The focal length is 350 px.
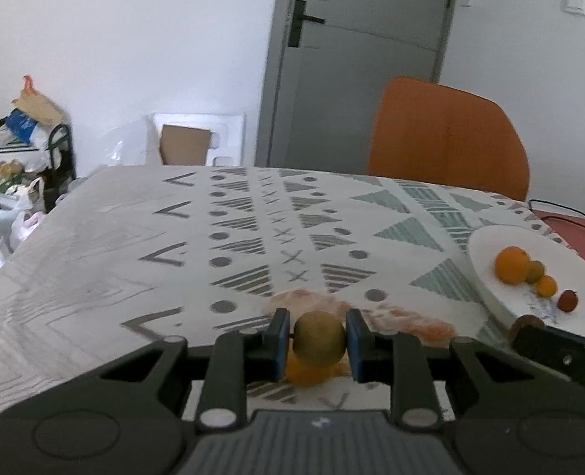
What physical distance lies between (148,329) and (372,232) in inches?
9.97

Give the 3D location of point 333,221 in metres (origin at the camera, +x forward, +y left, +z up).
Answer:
(0.381, -0.045, 0.018)

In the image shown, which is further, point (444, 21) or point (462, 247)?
point (444, 21)

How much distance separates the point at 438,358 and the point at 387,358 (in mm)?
16

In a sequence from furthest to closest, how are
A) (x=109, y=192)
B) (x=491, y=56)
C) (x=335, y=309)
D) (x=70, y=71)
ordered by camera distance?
1. (x=70, y=71)
2. (x=491, y=56)
3. (x=109, y=192)
4. (x=335, y=309)

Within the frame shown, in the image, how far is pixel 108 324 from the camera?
220 millimetres

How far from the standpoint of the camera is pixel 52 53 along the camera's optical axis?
4.128ft

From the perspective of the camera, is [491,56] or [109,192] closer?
[109,192]

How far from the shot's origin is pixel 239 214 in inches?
14.94

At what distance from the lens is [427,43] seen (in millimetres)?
1486

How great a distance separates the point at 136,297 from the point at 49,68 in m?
1.81

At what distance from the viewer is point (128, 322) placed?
225 mm

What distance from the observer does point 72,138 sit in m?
1.52

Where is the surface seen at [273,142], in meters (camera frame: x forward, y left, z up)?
(1.695, 0.102, 0.479)

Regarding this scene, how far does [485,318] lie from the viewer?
27.1 centimetres

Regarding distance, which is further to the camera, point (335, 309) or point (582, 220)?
point (582, 220)

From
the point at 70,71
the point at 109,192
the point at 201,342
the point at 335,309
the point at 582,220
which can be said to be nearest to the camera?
the point at 201,342

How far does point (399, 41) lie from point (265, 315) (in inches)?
66.82

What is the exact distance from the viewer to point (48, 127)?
1.31 meters

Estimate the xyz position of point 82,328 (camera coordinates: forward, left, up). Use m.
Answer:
(0.211, 0.154, -0.065)

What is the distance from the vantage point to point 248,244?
1.067 ft

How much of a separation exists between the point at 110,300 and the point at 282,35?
1.54m

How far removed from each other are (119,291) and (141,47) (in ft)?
5.16
